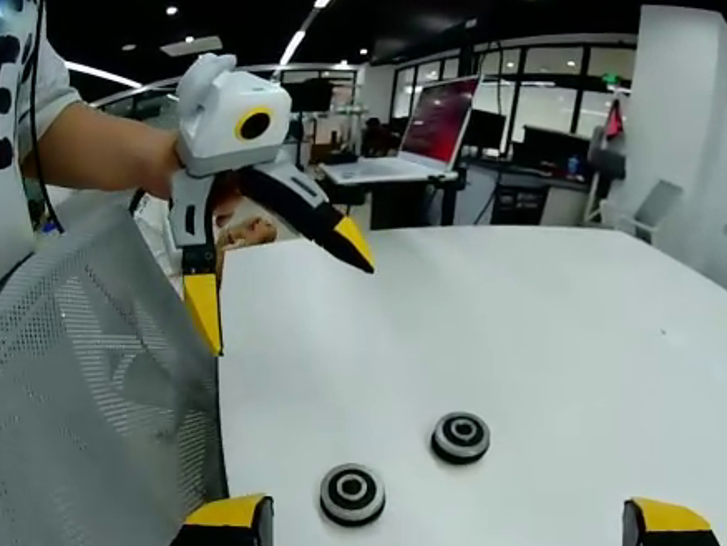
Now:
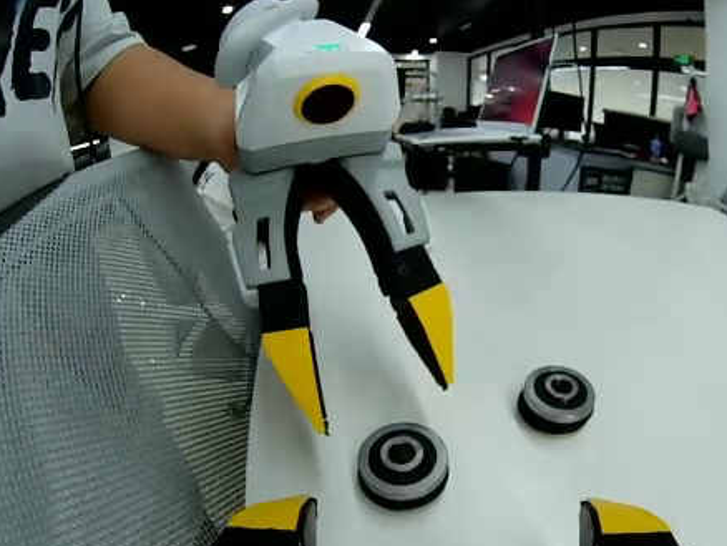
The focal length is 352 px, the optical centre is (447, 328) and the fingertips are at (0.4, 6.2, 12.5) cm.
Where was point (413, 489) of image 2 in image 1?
[361, 512]
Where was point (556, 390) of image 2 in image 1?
[460, 433]
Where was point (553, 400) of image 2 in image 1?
[457, 440]
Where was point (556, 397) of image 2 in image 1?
[460, 438]
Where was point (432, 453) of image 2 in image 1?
[373, 486]
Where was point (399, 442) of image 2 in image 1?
[349, 478]
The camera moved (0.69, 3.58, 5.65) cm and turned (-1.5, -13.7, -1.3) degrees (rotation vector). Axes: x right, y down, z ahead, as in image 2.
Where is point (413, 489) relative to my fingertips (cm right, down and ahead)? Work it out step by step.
Match in image 1: (361, 512)
Lens distortion: too large to triangulate
Estimated depth ≈ 13.9 cm
Right of the camera ≈ -1.5 cm
Down from the camera ≈ 6.9 cm
Offset = (right, down, depth) - fingertips = (-1.5, 6.9, 13.9) - (0.4, 6.2, 12.5) = (-1.9, 0.7, 1.4) cm
Is that point where the fingertips would close? maybe
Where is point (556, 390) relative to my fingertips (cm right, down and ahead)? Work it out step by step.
Match in image 1: (460, 433)
Lens distortion: small
Corrected for the turn = (460, 433) rotated by (1.5, 13.7, 1.3) degrees = (544, 428)
Disparity in y = 428 - 390 = 38 px
Pixels from centre = 428 - 328 = 100 px
Depth = (focal length · move down - pixels from centre · move ahead) / disparity = (352 · 3.58 - 100 · 5.65) / 38 = (1260.16 - 565) / 38 = 695.16 / 38 = 18.3 cm
Right of the camera ≈ 5.9 cm
Down from the camera ≈ 3.4 cm
Offset = (right, down, depth) - fingertips = (5.9, 3.4, 18.3) - (0.4, 6.2, 12.5) = (5.5, -2.8, 5.8) cm
Is that point where the fingertips would close? no
